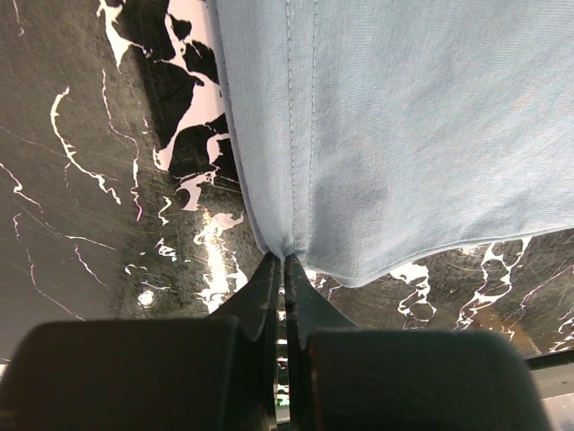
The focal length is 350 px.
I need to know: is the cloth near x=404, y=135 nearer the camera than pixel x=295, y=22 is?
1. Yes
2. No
2.

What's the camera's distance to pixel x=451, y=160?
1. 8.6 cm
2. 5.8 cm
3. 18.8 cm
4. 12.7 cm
4.

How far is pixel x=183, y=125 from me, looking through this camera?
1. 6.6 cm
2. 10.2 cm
2.

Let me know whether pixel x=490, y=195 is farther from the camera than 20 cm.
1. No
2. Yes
1.

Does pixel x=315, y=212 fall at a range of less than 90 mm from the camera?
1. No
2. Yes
1.

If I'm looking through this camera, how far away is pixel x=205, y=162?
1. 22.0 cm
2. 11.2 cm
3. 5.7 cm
2.

